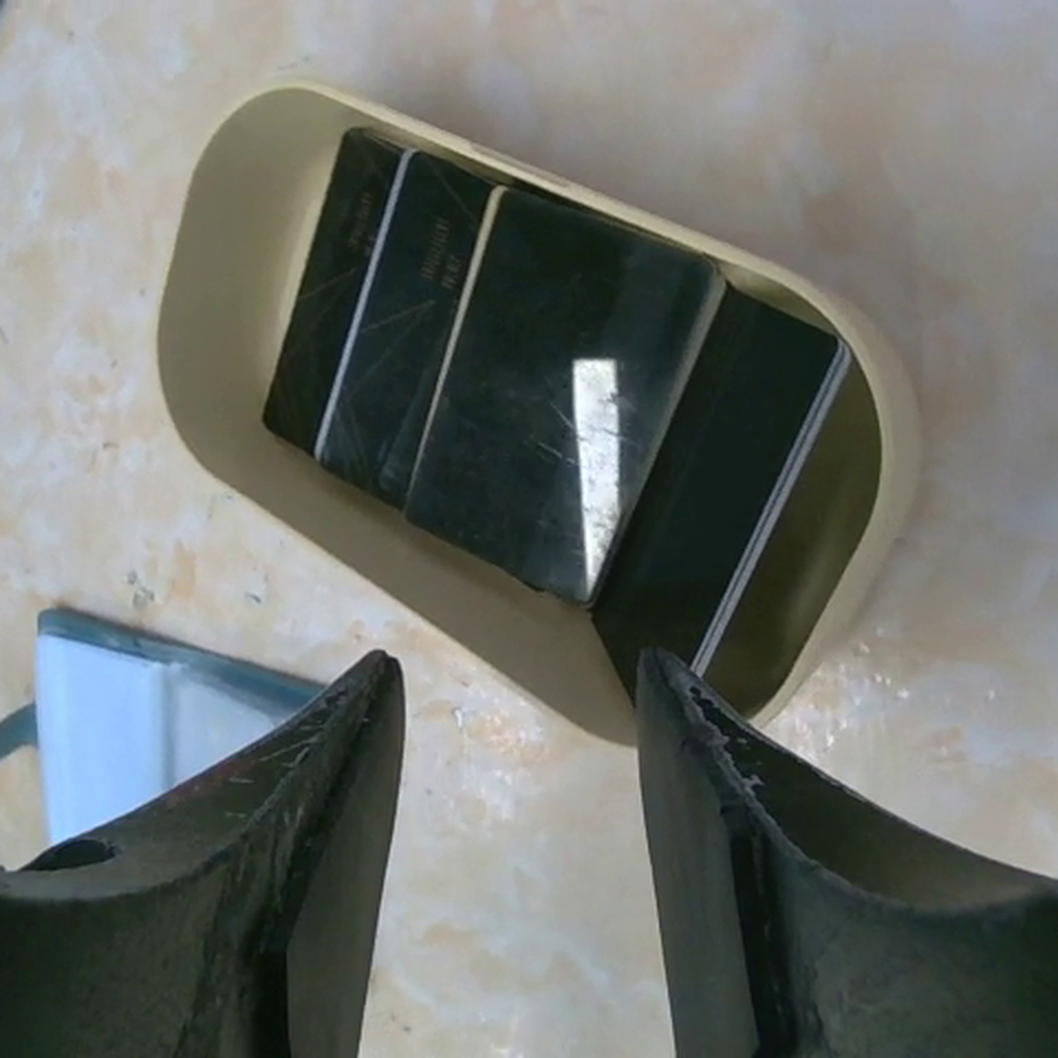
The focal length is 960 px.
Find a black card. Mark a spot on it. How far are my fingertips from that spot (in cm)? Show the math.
Where the fingertips would meet: pixel (519, 667), depth ≈ 14.9 cm
Black card: pixel (594, 298), depth ≈ 21.4 cm
Forward = object depth - fingertip depth = 21.4 - 14.9 = 6.5 cm
Right of the fingertips ≈ 1.5 cm
Down from the fingertips ≈ -7.4 cm
Straight-line distance = √(forward² + right² + down²) = √(6.5² + 1.5² + (-7.4)²) = 10.0 cm
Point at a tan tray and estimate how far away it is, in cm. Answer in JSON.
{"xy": [254, 192], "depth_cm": 24.9}
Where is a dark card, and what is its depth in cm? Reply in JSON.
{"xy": [371, 424], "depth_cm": 24.8}
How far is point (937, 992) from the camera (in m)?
0.047
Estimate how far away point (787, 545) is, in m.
0.208
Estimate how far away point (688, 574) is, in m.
0.216
